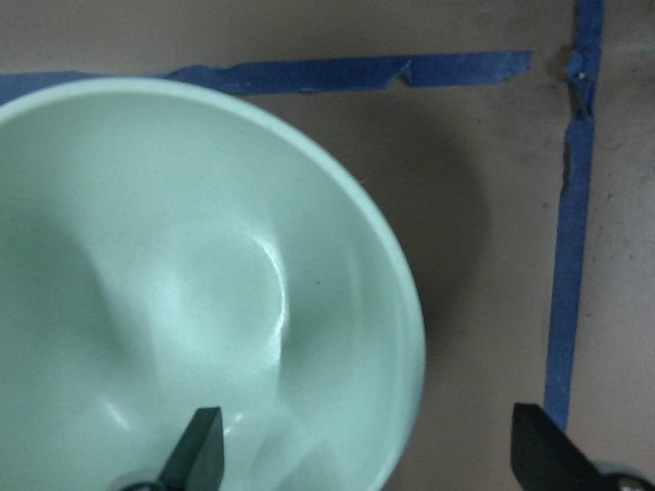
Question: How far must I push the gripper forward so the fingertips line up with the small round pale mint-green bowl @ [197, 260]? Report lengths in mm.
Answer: 5 mm

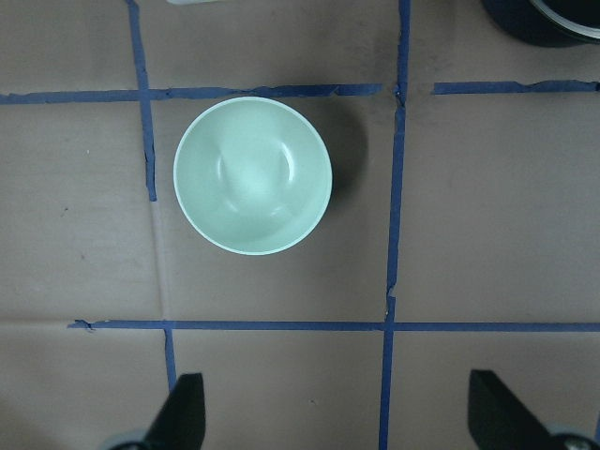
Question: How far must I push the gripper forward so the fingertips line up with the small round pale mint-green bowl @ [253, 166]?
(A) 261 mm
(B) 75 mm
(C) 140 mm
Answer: (A)

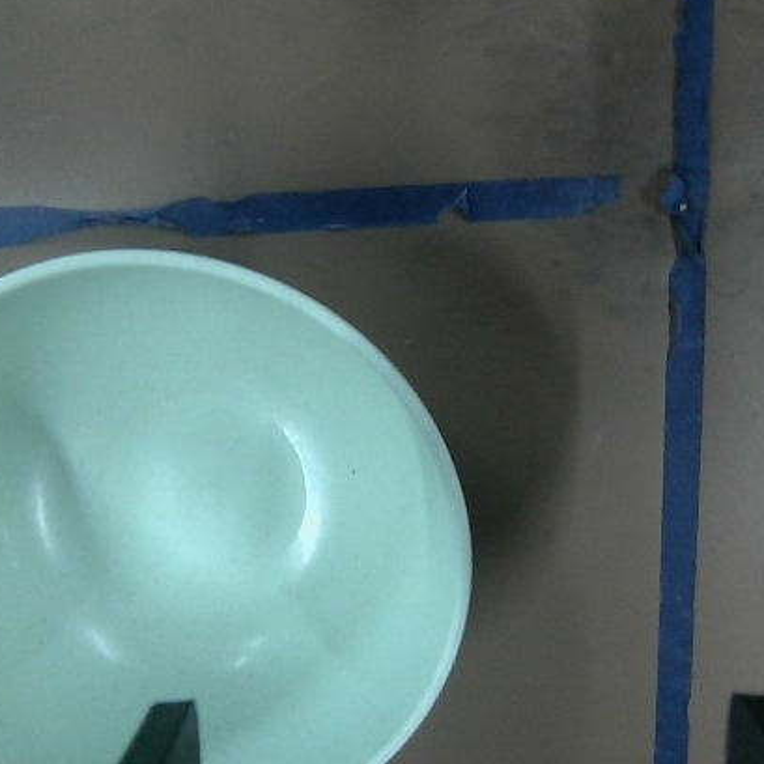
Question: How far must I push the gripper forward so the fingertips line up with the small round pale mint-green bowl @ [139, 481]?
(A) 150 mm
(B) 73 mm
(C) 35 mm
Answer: (B)

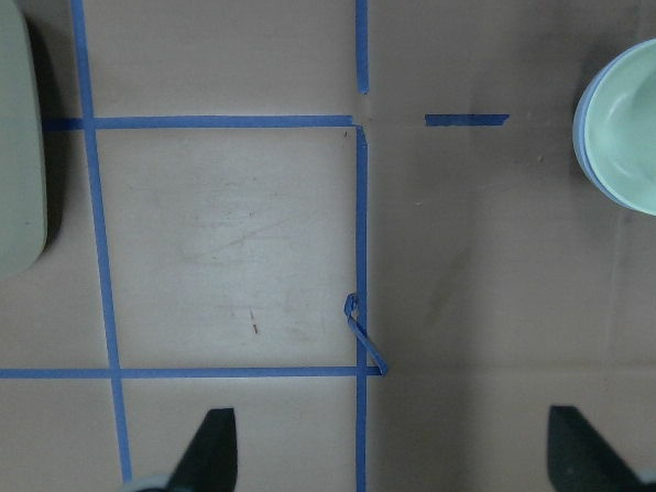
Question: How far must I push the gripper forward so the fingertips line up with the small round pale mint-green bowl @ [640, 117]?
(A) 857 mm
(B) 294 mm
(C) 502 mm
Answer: (B)

